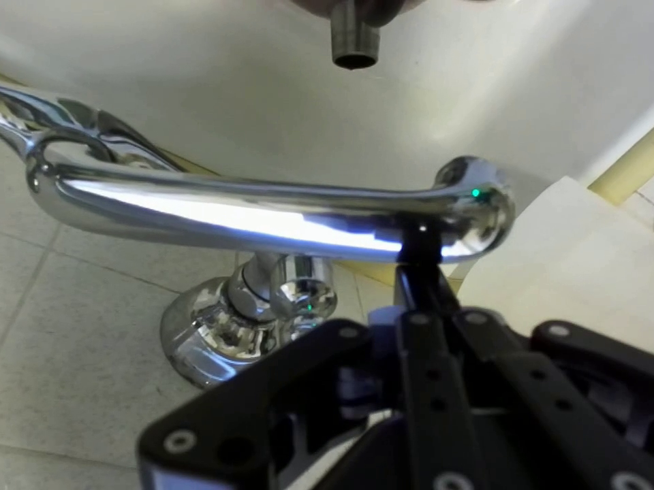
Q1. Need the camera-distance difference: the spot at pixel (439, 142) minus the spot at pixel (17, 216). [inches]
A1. About 11.0 inches further away.

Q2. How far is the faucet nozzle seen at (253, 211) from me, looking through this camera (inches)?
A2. About 6.0 inches from the camera.

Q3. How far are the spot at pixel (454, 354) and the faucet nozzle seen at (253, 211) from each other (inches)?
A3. Estimated: 2.9 inches.

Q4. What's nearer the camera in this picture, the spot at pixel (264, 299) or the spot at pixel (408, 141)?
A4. The spot at pixel (264, 299) sits closer.

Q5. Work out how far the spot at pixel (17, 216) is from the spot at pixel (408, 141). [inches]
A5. Roughly 15.3 inches.

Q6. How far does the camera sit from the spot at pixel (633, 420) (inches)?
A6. 4.1 inches.

